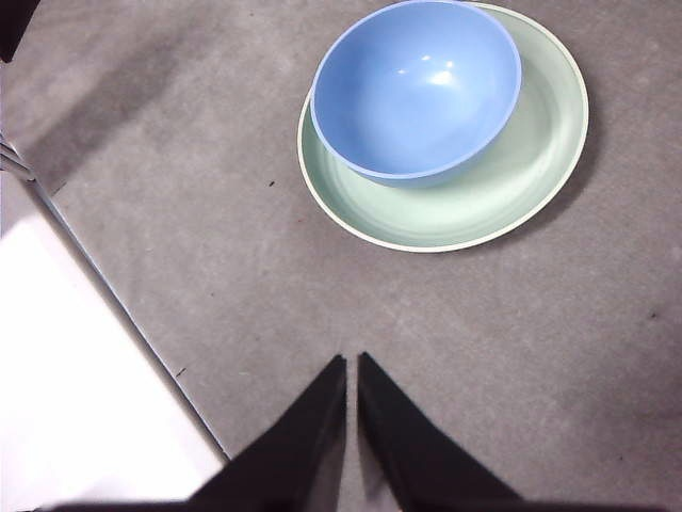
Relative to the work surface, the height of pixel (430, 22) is 0.049 meters.
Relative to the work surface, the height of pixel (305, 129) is 0.022 meters.
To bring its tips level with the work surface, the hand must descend 0.199 meters.
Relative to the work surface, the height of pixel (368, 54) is 0.040 meters.
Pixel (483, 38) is 0.049 meters above the work surface.
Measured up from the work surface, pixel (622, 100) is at 0.000 meters.
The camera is 0.321 meters above the work surface.
